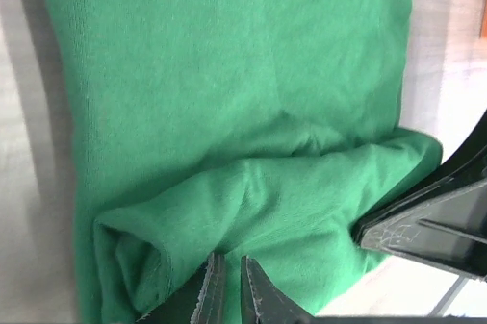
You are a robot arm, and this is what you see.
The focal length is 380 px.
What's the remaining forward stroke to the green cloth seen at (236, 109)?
about 2 inches

